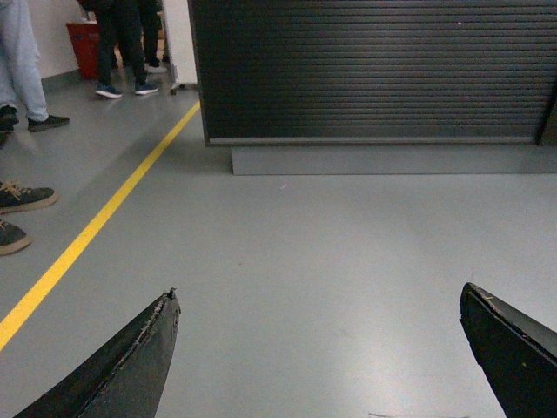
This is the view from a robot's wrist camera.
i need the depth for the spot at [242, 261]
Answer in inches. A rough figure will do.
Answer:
43 inches
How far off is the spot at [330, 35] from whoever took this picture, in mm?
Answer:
1252 millimetres
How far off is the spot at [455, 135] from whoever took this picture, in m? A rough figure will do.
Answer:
1.46 metres
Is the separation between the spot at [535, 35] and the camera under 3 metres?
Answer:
Yes
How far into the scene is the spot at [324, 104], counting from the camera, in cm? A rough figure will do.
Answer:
138 centimetres
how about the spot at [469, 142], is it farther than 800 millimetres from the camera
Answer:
Yes
